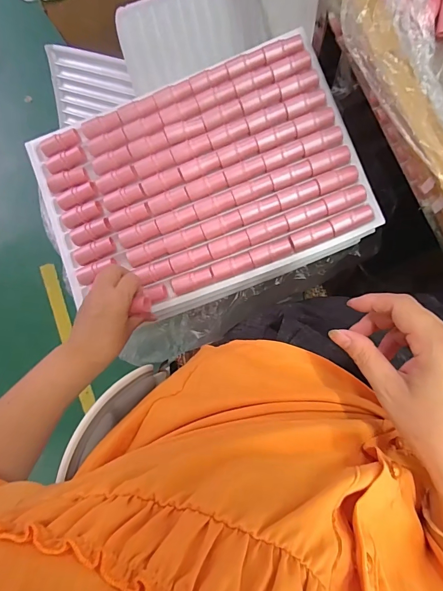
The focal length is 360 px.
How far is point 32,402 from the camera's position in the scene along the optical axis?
0.364 metres

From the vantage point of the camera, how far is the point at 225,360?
37.5cm

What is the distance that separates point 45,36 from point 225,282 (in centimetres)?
123.4

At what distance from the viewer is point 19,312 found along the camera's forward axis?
126.0cm

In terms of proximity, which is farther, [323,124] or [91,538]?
[323,124]

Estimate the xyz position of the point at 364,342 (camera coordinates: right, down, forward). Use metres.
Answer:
(0.103, 0.034, 0.256)

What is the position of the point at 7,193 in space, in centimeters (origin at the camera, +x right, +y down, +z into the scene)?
(-74.6, -35.5, 127.8)

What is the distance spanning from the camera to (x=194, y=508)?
0.534 feet

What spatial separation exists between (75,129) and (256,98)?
0.273m

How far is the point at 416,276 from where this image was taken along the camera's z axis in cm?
92.8

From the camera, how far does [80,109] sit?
3.606 feet

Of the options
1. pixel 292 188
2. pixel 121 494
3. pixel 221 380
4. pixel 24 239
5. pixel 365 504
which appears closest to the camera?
pixel 121 494

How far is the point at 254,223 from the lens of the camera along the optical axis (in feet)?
1.653

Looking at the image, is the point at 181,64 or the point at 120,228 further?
the point at 181,64

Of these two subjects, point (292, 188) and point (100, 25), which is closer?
point (292, 188)

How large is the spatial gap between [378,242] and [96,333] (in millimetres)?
518

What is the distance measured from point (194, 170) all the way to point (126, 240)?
0.139 metres

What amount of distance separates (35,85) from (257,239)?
119.5 centimetres

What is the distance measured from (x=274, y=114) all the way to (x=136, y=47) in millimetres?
446

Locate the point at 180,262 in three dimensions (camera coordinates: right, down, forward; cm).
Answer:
(-5.7, -4.7, 50.7)

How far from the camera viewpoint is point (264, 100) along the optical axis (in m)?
0.510

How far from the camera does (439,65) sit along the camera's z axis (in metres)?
0.396

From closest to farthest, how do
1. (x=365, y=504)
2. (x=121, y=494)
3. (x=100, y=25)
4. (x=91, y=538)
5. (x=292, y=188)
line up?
1. (x=91, y=538)
2. (x=121, y=494)
3. (x=365, y=504)
4. (x=292, y=188)
5. (x=100, y=25)
